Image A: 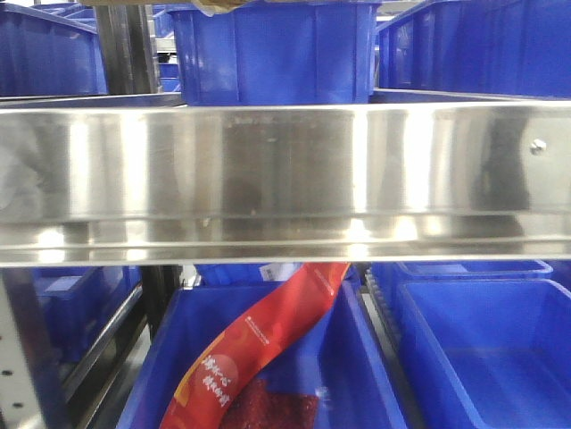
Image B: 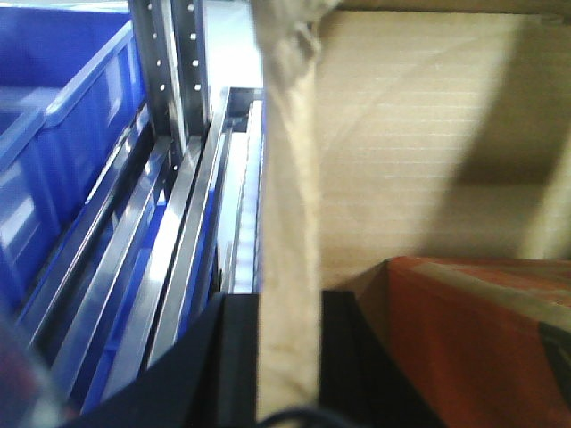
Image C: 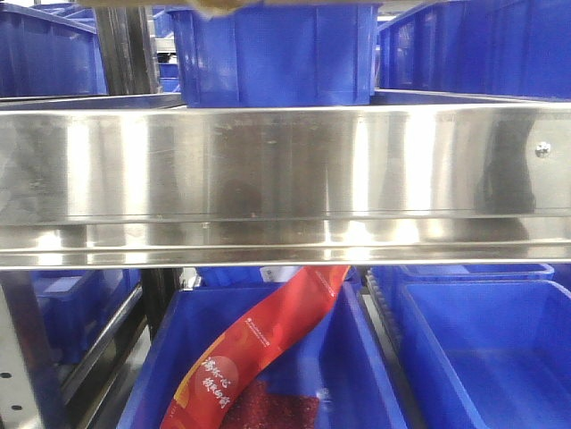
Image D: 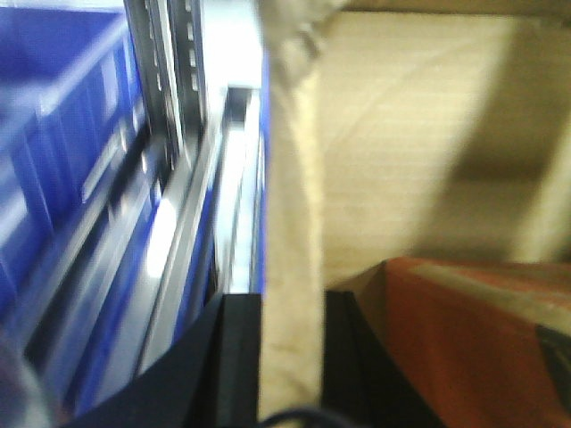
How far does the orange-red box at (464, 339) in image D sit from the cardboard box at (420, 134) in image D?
My estimate is 4 inches.
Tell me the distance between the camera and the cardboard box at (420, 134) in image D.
Maybe 10 inches.
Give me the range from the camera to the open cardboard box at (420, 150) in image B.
Looks like 10 inches.
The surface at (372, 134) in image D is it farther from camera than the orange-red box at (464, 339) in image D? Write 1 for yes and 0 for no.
1
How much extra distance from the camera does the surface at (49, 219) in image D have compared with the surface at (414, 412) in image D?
Around 20 inches, I think.
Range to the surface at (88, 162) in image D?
Close to 27 inches.
